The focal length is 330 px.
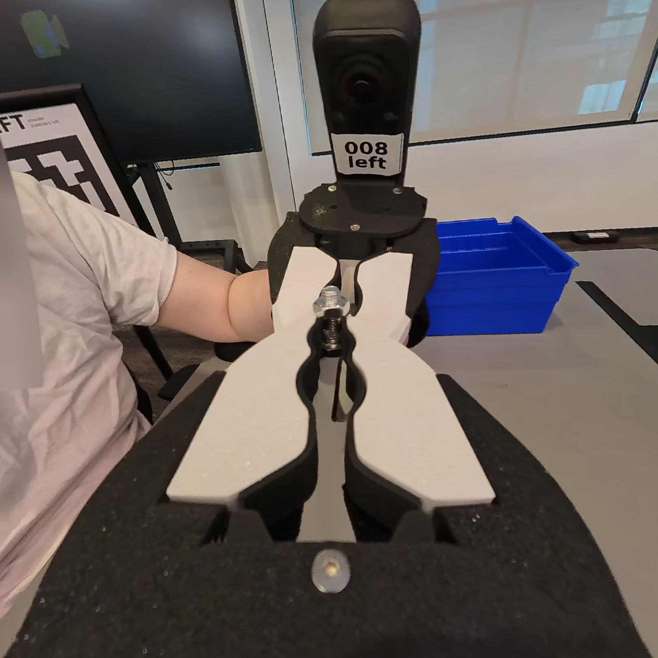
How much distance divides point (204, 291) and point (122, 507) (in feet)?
1.30

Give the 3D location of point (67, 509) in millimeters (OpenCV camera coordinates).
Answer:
(-251, 175, 309)

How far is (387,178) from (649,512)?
315 mm

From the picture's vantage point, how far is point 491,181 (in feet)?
8.32

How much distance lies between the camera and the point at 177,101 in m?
1.41

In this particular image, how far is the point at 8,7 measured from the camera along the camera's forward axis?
1.30 metres

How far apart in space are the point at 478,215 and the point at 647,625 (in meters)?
2.91

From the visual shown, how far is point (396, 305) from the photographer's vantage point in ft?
0.50

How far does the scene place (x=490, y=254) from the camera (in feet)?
1.88

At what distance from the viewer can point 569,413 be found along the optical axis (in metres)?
0.33

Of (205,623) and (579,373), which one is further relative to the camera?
(579,373)

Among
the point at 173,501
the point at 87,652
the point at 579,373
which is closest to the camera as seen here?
the point at 87,652

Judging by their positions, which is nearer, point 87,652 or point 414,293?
point 87,652

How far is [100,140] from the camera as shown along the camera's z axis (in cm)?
64.8

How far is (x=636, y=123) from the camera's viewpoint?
2.22 metres

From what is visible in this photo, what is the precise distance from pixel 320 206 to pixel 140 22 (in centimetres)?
168.2

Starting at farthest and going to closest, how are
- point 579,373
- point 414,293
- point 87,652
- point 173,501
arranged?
point 579,373
point 414,293
point 173,501
point 87,652

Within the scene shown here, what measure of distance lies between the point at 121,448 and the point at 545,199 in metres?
3.10

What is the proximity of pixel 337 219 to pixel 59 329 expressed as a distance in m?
0.32

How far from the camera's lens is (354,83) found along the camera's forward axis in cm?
15.4

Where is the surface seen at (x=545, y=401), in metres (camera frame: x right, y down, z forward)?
(0.233, 0.078, 0.342)

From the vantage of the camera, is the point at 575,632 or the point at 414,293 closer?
the point at 575,632

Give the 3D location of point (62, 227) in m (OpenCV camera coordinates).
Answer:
(-0.270, -0.102, 0.340)
